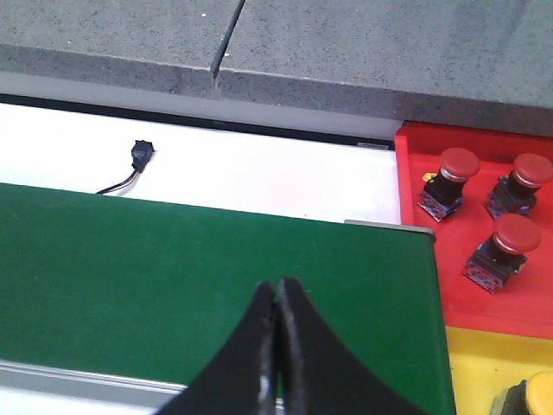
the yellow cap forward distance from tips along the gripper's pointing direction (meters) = 0.095
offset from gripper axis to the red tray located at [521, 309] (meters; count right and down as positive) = (0.223, 0.164)
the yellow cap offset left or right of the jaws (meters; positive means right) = 0.149
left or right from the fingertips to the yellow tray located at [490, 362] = right
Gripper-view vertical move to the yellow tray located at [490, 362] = down
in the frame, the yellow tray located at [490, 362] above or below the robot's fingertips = below
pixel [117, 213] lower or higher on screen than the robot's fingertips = higher
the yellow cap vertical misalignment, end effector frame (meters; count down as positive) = 0.115
